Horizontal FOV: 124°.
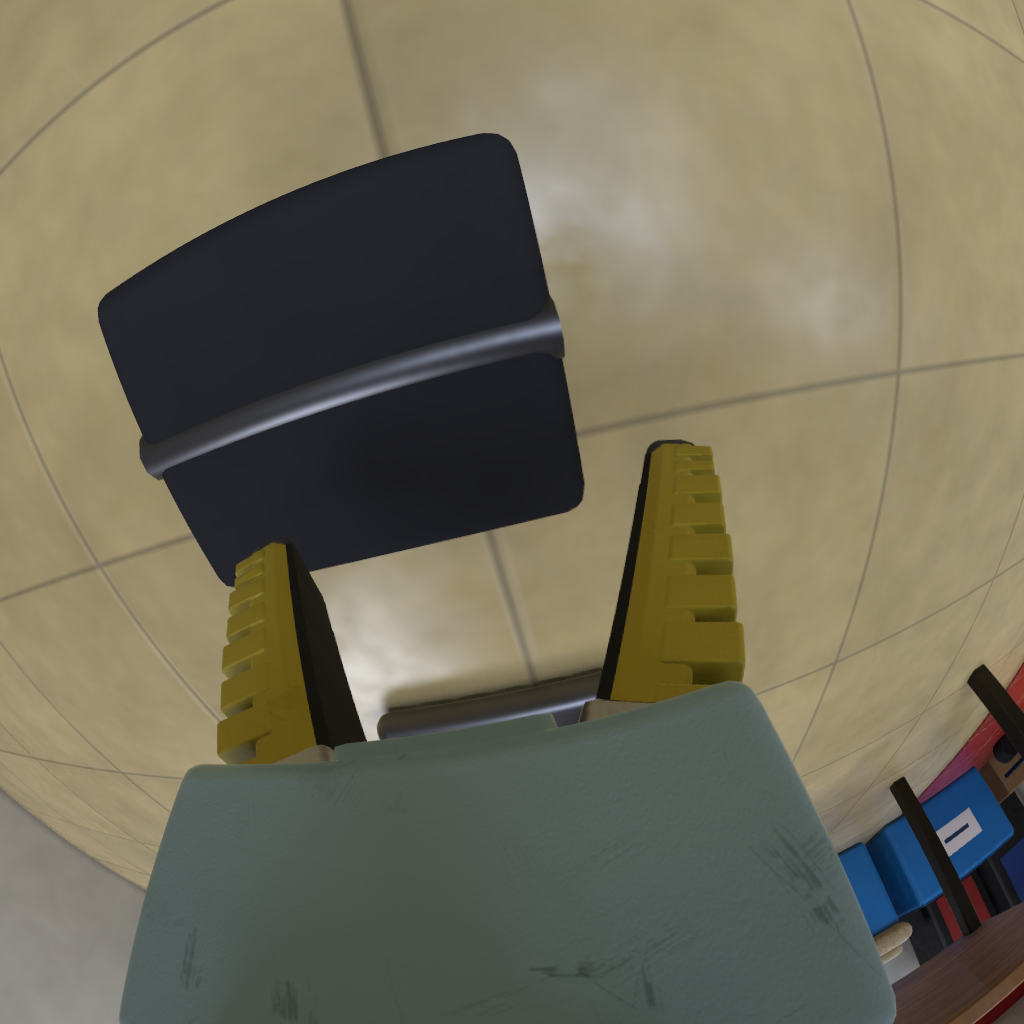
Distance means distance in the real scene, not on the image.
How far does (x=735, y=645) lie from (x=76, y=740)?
4.171ft

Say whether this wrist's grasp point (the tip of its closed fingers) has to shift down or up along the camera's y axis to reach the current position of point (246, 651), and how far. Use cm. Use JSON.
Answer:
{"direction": "down", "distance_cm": 2.4}

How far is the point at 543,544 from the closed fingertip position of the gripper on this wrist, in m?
0.335

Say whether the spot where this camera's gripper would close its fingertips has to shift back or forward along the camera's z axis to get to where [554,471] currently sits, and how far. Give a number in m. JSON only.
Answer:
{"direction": "forward", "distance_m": 0.121}

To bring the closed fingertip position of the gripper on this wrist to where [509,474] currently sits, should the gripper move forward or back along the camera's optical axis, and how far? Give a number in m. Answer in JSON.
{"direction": "forward", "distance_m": 0.119}

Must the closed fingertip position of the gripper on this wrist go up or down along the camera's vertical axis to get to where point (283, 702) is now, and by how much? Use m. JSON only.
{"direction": "down", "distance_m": 0.029}

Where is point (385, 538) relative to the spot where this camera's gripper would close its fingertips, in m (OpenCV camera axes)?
(-0.063, 0.010, 0.133)

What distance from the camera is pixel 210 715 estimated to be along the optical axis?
0.585 m

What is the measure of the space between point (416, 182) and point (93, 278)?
377mm

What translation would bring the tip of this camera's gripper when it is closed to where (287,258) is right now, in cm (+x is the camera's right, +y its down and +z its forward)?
(-9.7, -12.9, 4.9)

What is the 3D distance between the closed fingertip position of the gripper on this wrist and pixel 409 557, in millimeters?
341

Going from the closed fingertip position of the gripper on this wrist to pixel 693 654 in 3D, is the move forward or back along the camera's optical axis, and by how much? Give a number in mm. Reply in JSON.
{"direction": "back", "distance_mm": 76}

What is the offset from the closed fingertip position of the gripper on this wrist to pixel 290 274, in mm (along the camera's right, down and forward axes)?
(-96, -122, 54)

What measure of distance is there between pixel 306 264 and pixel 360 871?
0.236 meters

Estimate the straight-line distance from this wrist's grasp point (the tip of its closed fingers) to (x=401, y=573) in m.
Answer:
0.355

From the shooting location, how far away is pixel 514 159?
18.2 centimetres

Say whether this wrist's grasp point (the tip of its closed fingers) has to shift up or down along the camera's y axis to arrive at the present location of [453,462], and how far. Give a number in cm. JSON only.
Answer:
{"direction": "up", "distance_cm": 3.2}

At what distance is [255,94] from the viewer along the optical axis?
0.236m

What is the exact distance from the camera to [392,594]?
48.7 cm

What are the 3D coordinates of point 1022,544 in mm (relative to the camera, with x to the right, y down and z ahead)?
(1125, 72, 598)
